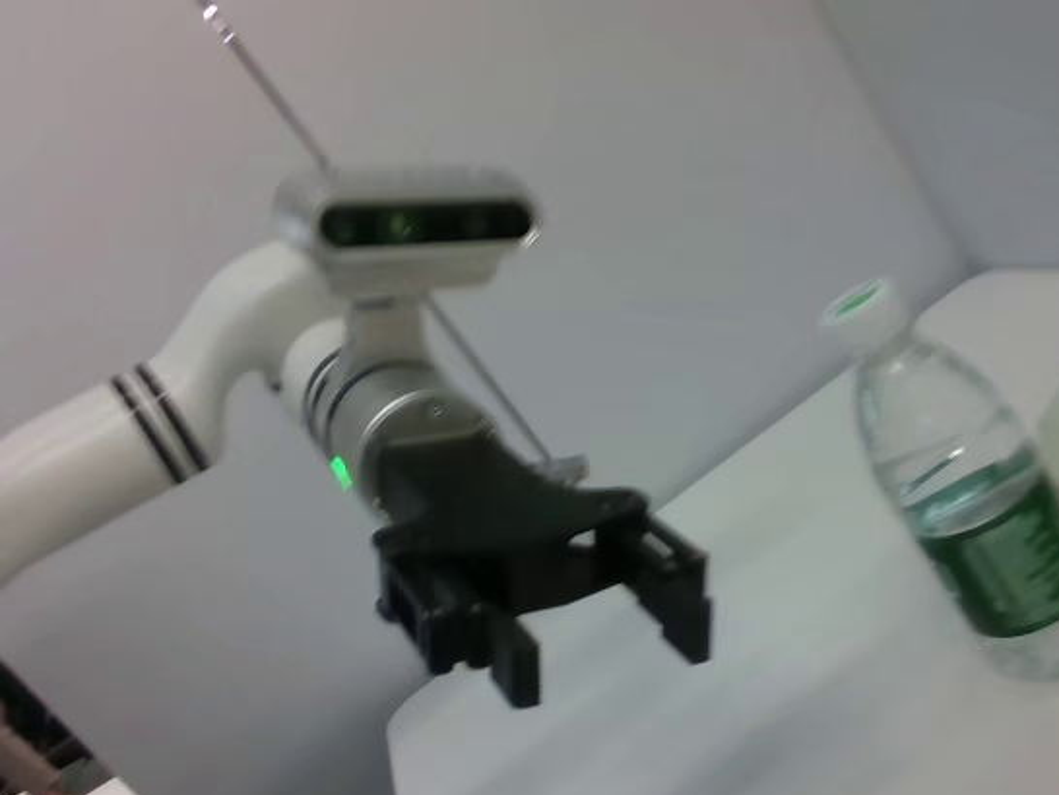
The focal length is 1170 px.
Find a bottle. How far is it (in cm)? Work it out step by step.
Position in the image: (980, 505)
Edge pixels: (902, 518), (1032, 444)
Size in the image = √((1032 − 902)² + (518 − 444)²) = 150 px
Real size ≈ 5.7 cm
Depth = focal length × real size / size in the image = 1170 × 5.7 / 150 = 44.5 cm
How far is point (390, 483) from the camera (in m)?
0.45
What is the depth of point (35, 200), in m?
0.79
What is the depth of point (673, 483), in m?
0.95
